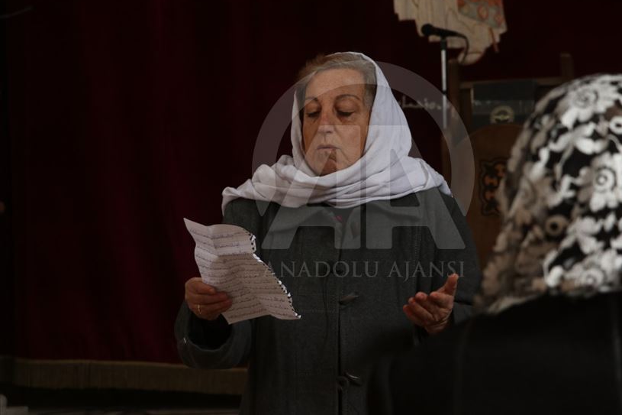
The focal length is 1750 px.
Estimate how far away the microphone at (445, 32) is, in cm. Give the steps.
Edge pixels: (420, 32), (465, 35)
Actual span parallel to the image plane ≈ 19.3 cm
Span in the image = √((465 - 420)² + (35 - 32)²) = 45 px
Depth = focal length · actual span / span in the image = 1750 · 19.3 / 45 = 750.6 cm
